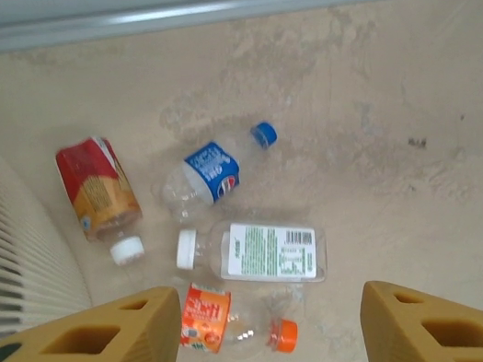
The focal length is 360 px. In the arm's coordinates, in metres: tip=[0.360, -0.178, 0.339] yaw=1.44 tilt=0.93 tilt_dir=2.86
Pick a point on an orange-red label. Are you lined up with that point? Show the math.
Orange-red label: at (206, 309)
Going straight down, the gripper lands at: (207, 329)
Offset right in the image ≈ -0.002 m
Offset up in the image ≈ 0.017 m
Image right, in the arm's axes = (cos(yaw), sin(yaw)) = (cos(1.44), sin(1.44)) = (0.130, 0.991)
Image up, in the arm's axes = (-sin(yaw), cos(yaw)) = (-0.991, 0.130)
Move = offset right × image right + offset up × image up = -0.002 × (0.130, 0.991) + 0.017 × (-0.991, 0.130) = (-0.017, 0.000) m
New position = tip + move = (0.360, -0.178) + (-0.017, 0.000) = (0.343, -0.178) m
Length of the move = √((-0.017)² + 0.000²) = 0.017 m
Lined up (within 0.02 m)? 0.017 < 0.02, so yes
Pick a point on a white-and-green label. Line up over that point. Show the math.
White-and-green label: at (263, 251)
Going straight down, the gripper lands at: (207, 329)
Offset right in the image ≈ 0.053 m
Offset up in the image ≈ 0.077 m
Image right, in the arm's axes = (cos(yaw), sin(yaw)) = (cos(1.44), sin(1.44)) = (0.130, 0.991)
Image up, in the arm's axes = (-sin(yaw), cos(yaw)) = (-0.991, 0.130)
Move = offset right × image right + offset up × image up = 0.053 × (0.130, 0.991) + 0.077 × (-0.991, 0.130) = (-0.069, 0.063) m
New position = tip + move = (0.360, -0.178) + (-0.069, 0.063) = (0.291, -0.115) m
Length of the move = √((-0.069)² + 0.063²) = 0.093 m
Lined up before the move (within 0.02 m)? 0.093 ≥ 0.02, so no
